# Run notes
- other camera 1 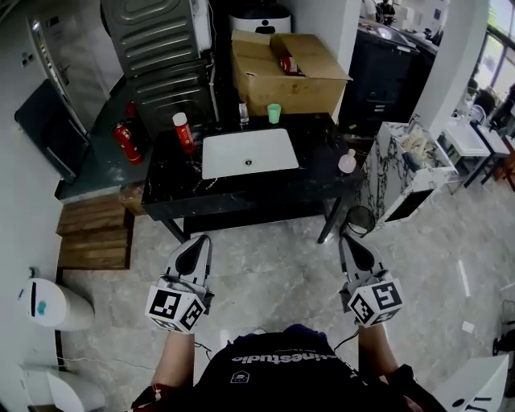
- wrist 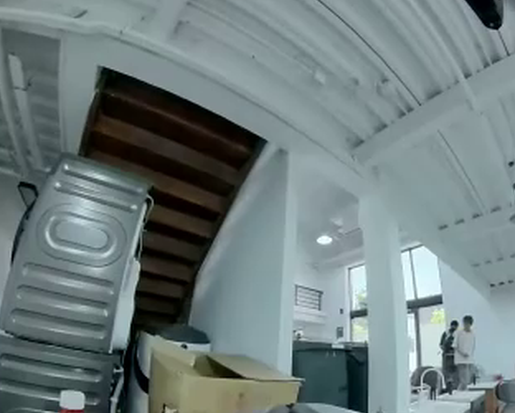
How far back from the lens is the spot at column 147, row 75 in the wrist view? Roughly 1.49 m from the viewpoint.
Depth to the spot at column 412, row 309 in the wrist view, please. 5.67 m from the camera.
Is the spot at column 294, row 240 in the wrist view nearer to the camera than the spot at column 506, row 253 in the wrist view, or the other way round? Closer: the spot at column 294, row 240 in the wrist view
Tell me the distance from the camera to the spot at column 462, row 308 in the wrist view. Estimated at 4.81 m.
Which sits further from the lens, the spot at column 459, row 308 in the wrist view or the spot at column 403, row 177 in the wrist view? the spot at column 459, row 308 in the wrist view
